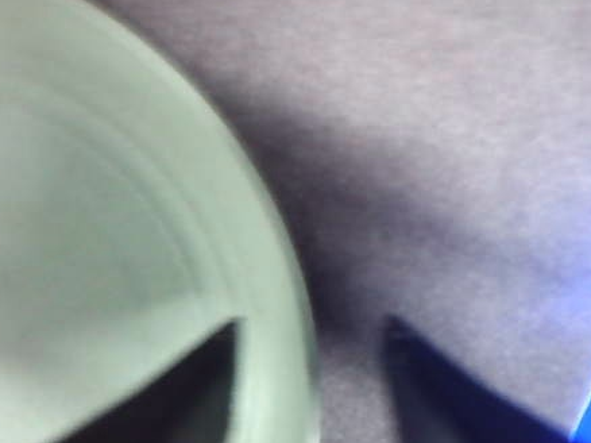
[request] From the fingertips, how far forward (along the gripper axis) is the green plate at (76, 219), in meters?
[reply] 0.030 m.
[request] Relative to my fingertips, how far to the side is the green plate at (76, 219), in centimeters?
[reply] Left 6.0 cm.
